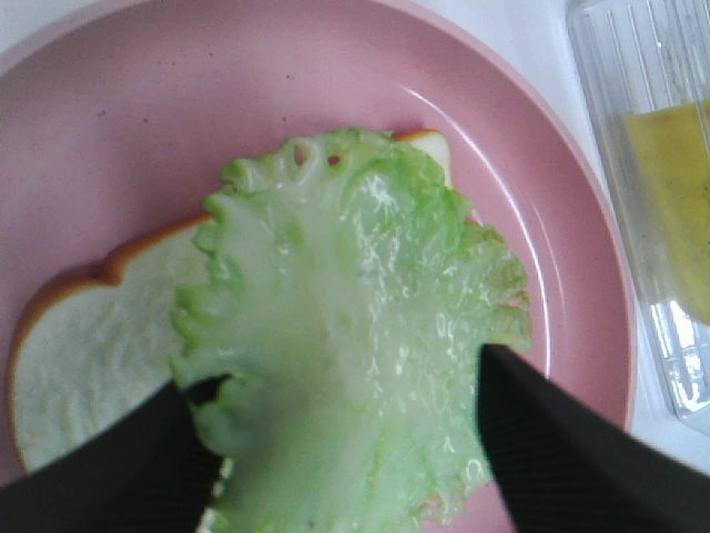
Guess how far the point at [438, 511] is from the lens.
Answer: The depth is 15.8 cm.
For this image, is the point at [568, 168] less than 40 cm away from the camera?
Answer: Yes.
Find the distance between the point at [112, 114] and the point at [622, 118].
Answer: Around 18.0 cm, point to point.
